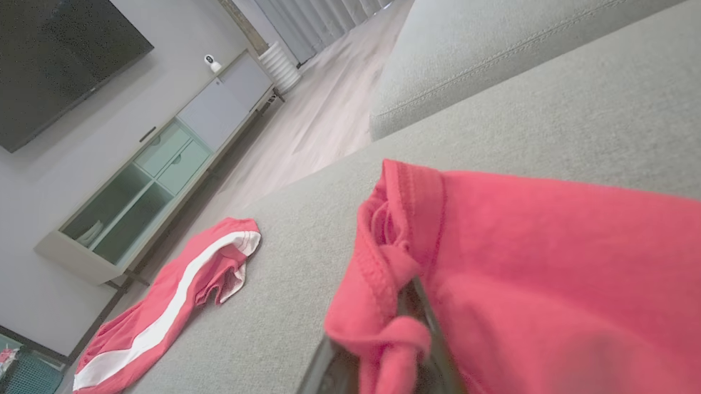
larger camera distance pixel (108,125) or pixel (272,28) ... Pixel (272,28).
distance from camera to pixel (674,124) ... 16 centimeters.
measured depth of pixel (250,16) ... 375 centimeters.
